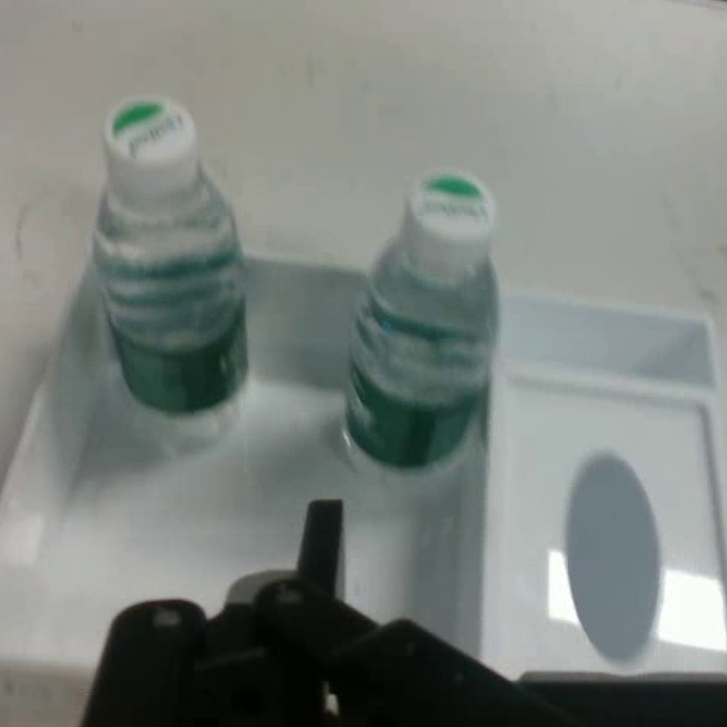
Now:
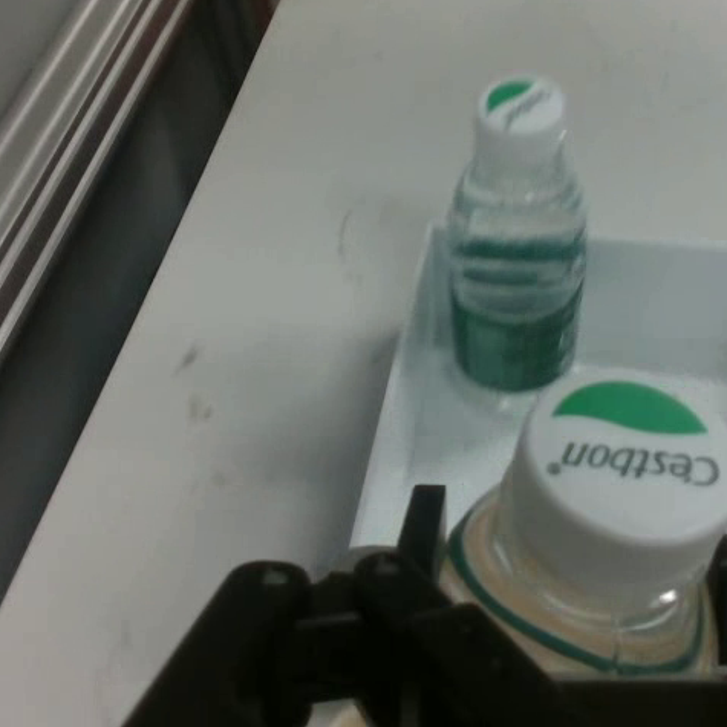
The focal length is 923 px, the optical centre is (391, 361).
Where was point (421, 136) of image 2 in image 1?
hidden
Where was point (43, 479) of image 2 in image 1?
out of view
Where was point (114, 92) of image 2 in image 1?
out of view
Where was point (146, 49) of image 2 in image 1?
out of view
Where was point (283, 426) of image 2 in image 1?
out of view
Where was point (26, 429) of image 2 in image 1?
out of view
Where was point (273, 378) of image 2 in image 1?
out of view
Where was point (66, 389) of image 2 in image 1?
out of view
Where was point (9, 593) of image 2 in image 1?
out of view
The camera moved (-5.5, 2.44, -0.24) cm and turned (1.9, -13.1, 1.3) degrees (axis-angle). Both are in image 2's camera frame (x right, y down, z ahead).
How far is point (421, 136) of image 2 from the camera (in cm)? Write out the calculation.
In image 1: hidden, so can't triangulate
Estimated depth: about 59.7 cm
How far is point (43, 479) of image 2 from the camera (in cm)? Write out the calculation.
In image 1: out of view, so can't triangulate
Estimated depth: about 76.2 cm
